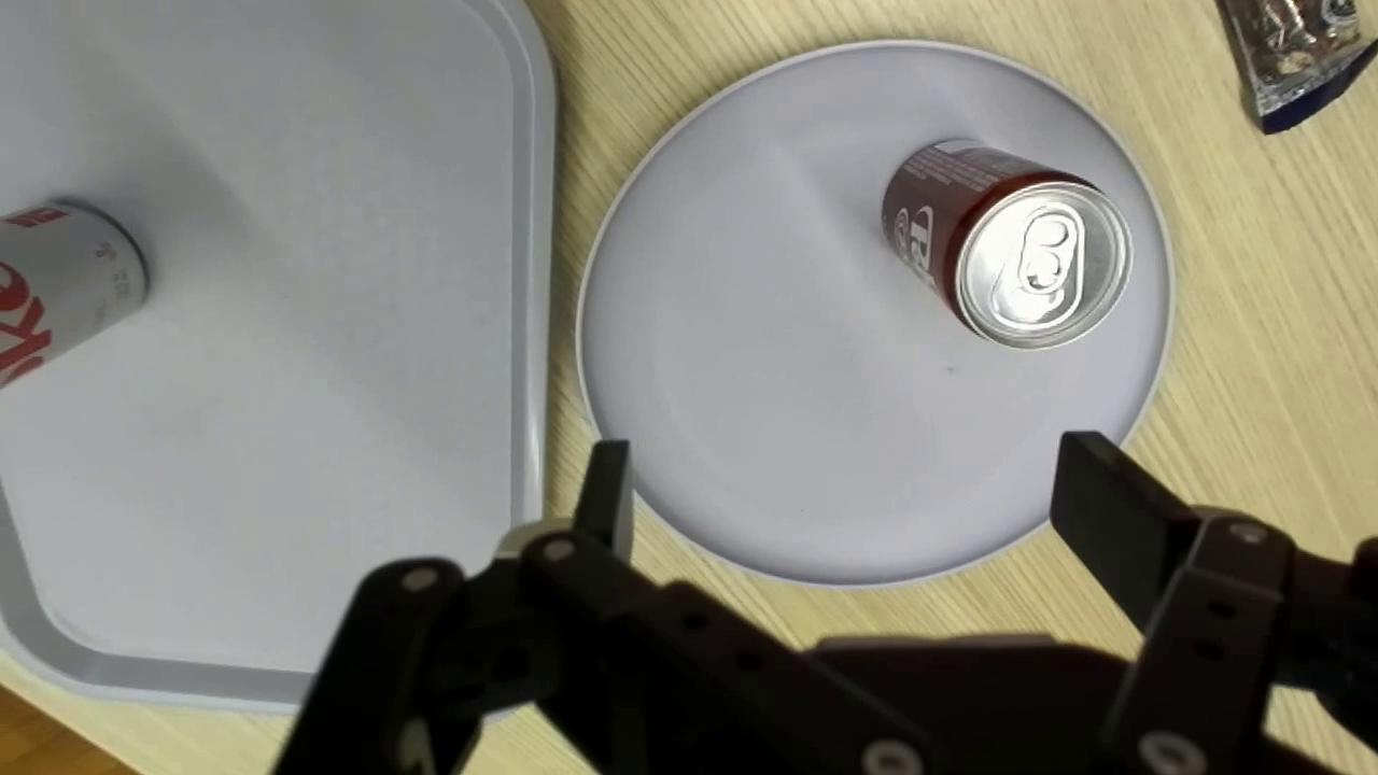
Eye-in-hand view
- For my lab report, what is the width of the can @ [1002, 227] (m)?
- The width across the can @ [1002, 227] works out to 0.054 meters.
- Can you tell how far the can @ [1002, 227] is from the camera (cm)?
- Relative to the camera, the can @ [1002, 227] sits at a depth of 23.8 centimeters.
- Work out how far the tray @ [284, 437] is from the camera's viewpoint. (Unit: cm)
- Measured from the camera, the tray @ [284, 437] is 39.5 centimeters away.
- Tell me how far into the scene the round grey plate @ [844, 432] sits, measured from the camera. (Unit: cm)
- The round grey plate @ [844, 432] is at a depth of 38.7 centimeters.
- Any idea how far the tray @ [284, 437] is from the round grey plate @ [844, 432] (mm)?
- The 3D distance between the tray @ [284, 437] and the round grey plate @ [844, 432] comes to 280 millimeters.
